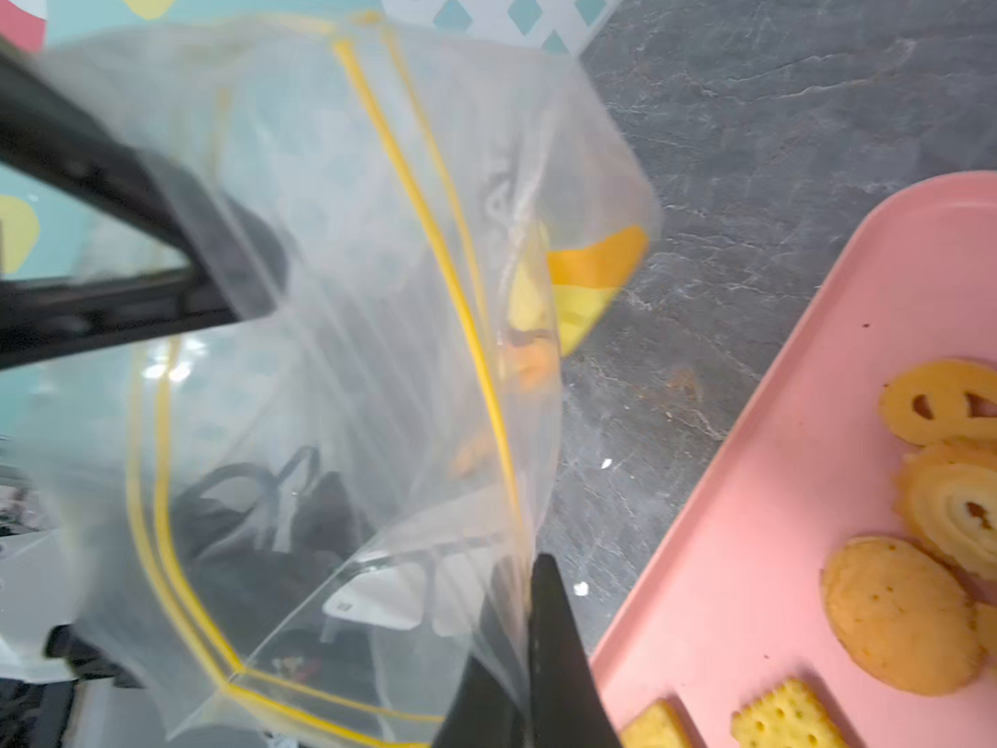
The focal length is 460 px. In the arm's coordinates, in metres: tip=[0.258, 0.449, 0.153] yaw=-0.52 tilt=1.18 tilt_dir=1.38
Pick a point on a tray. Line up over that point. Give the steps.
Tray: pixel (770, 501)
Spot straight below the gripper: (742, 632)
Gap right in the picture ≈ 0.023 m
Gap up in the picture ≈ 0.043 m
Picture right, in the arm's axes = (cos(yaw), sin(yaw)) = (cos(-0.52), sin(-0.52)) = (0.868, -0.497)
Picture up, in the arm's axes = (-sin(yaw), cos(yaw)) = (0.497, 0.868)
Move = gap right × picture right + gap up × picture up = 0.023 × (0.868, -0.497) + 0.043 × (0.497, 0.868) = (0.041, 0.026) m
New position = tip + move = (0.258, 0.449) + (0.041, 0.026) = (0.299, 0.475) m
Distance to move = √(0.041² + 0.026²) = 0.049 m
Lined up already (within 0.02 m)? 0.049 ≥ 0.02, so no
